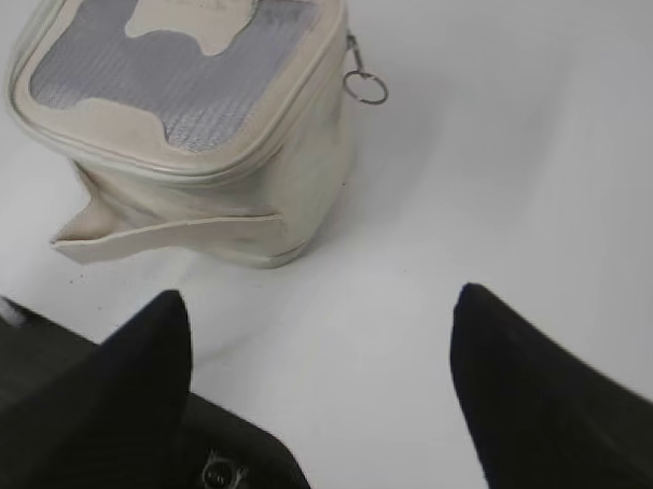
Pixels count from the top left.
Please give distance of the surface at (410, 175) from the surface at (291, 138).
14.9 centimeters

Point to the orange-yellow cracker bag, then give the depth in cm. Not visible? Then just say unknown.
unknown

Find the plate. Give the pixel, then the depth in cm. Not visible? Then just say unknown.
unknown

Where in the image do you see the bag, and how far from the camera (in cm)? Not visible? Then just say unknown.
(251, 187), 26.2 centimeters

